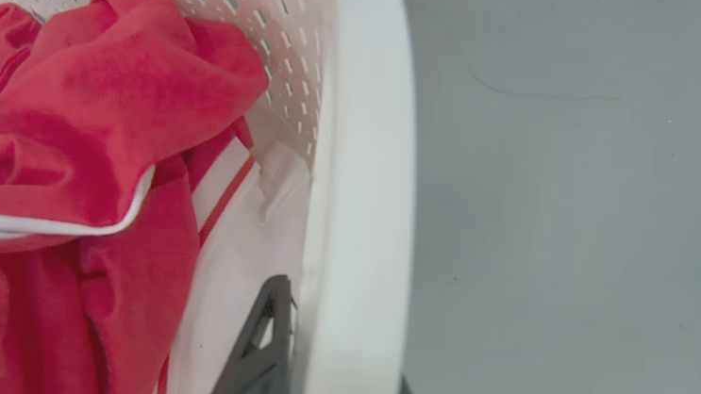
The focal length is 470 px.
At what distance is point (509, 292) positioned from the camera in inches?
8.39

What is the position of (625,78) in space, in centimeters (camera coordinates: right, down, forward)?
(12.3, -5.3, 22.6)

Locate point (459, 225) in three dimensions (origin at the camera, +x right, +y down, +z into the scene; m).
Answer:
(0.051, 0.014, 0.223)

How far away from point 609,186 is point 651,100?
0.043 m

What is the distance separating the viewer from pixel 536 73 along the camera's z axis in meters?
0.232

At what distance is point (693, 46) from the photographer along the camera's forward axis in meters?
0.227

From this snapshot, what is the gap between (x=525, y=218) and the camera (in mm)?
220

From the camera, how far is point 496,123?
229 mm

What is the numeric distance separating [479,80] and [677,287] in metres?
0.124

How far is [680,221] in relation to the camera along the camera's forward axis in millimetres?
211

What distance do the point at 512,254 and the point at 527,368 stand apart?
0.050m

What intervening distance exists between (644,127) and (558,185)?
4.4cm

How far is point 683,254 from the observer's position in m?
0.208

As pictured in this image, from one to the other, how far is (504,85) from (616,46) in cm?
5.2

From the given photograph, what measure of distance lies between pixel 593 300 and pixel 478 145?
8.5 cm

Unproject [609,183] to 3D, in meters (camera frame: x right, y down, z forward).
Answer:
(0.113, -0.006, 0.218)

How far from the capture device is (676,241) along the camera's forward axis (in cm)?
20.9

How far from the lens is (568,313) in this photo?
20.7 cm
